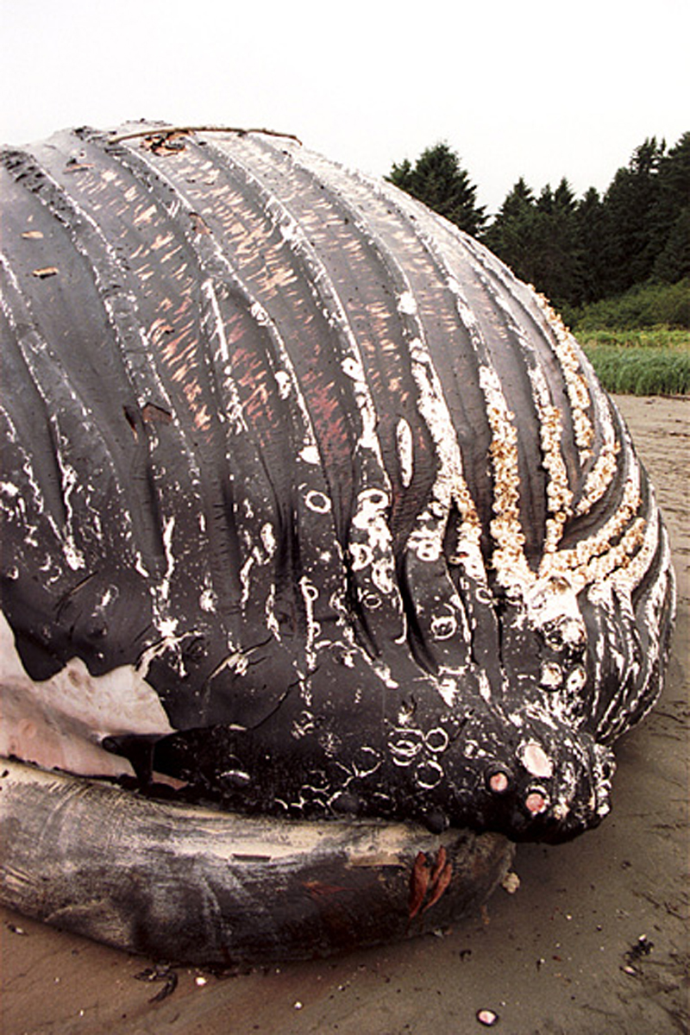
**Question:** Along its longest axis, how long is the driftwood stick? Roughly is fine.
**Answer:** approximately 52 cm

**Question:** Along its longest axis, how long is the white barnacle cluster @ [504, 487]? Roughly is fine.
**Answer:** approximately 53 cm

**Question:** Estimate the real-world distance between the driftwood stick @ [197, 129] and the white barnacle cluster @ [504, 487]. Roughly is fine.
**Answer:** approximately 145 cm

